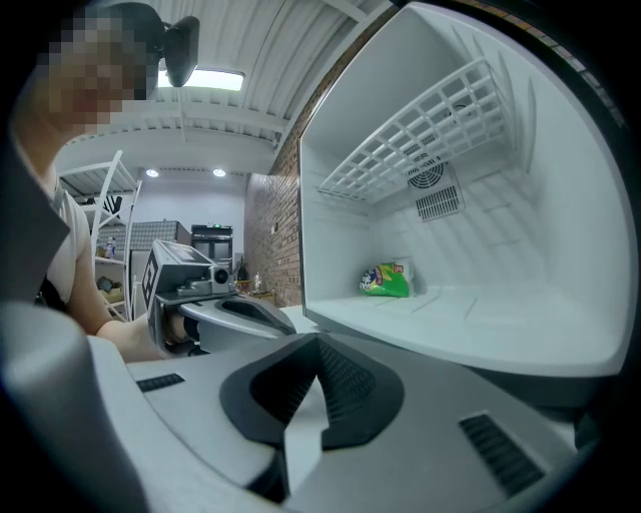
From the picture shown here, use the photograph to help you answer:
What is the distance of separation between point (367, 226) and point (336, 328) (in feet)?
0.883

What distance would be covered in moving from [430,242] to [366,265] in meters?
0.150

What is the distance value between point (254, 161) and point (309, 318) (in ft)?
8.200

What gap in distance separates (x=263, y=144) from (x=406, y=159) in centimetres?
250.7

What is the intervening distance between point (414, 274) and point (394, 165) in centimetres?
22.2

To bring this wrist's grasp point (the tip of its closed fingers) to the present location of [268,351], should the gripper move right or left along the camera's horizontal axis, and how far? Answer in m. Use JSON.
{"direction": "left", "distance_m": 0.021}

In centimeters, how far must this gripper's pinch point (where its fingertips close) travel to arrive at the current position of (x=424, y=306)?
17.2

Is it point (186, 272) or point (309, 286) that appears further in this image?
point (309, 286)

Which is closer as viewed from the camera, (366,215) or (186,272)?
(186,272)

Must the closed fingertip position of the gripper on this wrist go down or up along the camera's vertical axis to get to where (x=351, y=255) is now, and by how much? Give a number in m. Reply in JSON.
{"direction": "up", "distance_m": 0.051}

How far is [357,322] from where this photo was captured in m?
0.165

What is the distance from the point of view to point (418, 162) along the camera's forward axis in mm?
223

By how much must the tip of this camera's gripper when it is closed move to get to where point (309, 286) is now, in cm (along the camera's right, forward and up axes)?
(-1.2, 18.5, -0.8)

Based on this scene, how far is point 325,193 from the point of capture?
1.102 feet

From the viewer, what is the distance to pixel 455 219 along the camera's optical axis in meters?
0.219

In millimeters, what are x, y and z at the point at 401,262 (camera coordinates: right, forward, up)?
(180, 311, -15)

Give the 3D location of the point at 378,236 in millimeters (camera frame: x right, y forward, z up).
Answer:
(150, 372, 46)

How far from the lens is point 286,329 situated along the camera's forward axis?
4.20 inches

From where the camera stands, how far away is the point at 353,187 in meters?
0.321

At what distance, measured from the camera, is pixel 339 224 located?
0.338 m

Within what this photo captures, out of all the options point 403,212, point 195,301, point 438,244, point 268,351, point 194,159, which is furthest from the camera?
point 194,159

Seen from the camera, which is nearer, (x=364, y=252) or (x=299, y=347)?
(x=299, y=347)

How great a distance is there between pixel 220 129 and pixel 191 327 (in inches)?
112.08

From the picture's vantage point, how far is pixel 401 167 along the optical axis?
0.246m

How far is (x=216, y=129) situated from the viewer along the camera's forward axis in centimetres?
163.4

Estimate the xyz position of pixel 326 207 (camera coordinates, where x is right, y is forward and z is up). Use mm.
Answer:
(14, 331, 106)

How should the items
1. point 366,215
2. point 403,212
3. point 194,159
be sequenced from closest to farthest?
1. point 403,212
2. point 366,215
3. point 194,159
